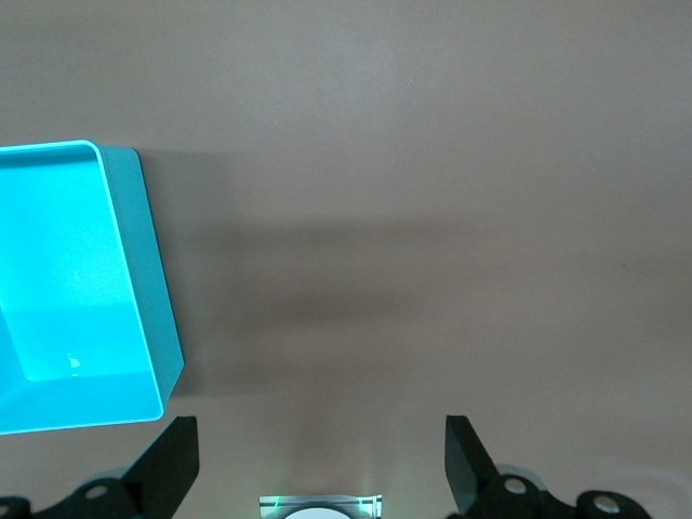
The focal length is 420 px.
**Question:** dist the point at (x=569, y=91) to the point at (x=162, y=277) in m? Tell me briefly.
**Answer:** Close to 0.548 metres.

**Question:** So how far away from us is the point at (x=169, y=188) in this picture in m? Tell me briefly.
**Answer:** Roughly 0.512 metres from the viewpoint.

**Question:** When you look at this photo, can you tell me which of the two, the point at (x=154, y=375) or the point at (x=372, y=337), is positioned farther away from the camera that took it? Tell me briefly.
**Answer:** Probably the point at (x=372, y=337).

